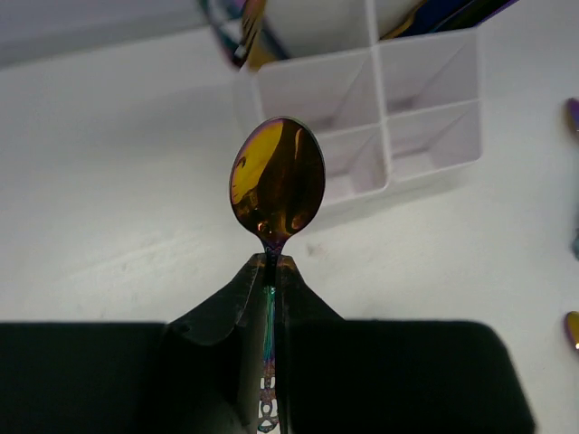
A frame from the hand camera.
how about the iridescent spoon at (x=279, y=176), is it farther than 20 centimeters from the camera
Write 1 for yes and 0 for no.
0
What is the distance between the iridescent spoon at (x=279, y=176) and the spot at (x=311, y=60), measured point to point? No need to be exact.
about 16 centimeters
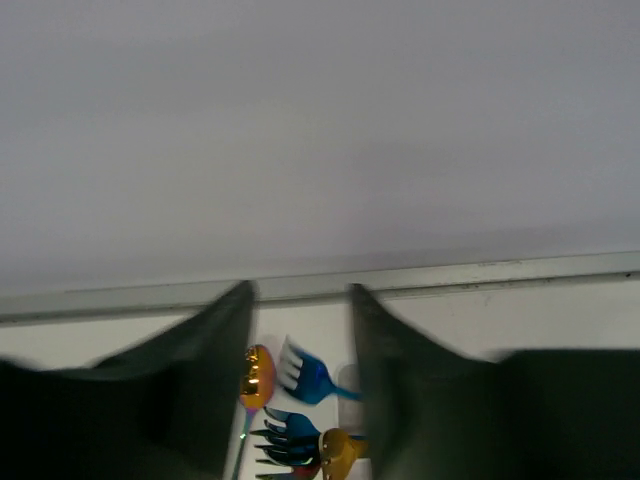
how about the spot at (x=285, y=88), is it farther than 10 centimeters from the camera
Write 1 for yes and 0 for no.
1
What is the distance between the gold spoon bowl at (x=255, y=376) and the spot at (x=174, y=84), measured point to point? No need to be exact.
about 22 centimeters
